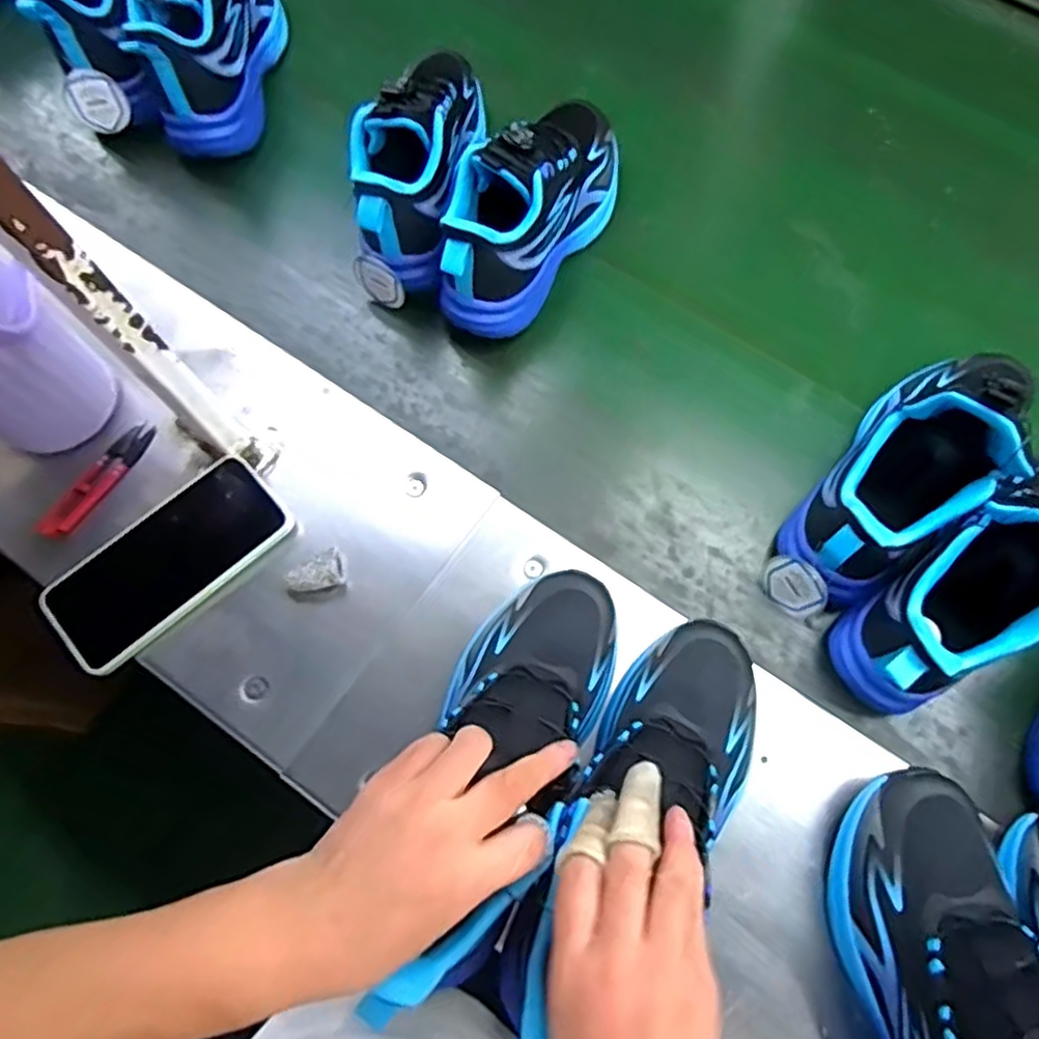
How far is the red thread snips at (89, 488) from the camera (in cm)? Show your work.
Edge pixels: (150, 425), (44, 537)
Real size ≈ 11.2 cm
Size in pixels = √((150 − 44)² + (537 − 425)²) = 154 px
Focal length ≈ 700 px
Distance from the camera = focal length × real size / size in pixels = 700 × 11.2 / 154 = 50.9 cm
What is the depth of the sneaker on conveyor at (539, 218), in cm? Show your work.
Edge pixels: (597, 108), (440, 310)
Real size ≈ 20.9 cm
Size in pixels = √((597 − 440)² + (310 − 108)²) = 256 px
Distance from the camera = focal length × real size / size in pixels = 700 × 20.9 / 256 = 57.1 cm
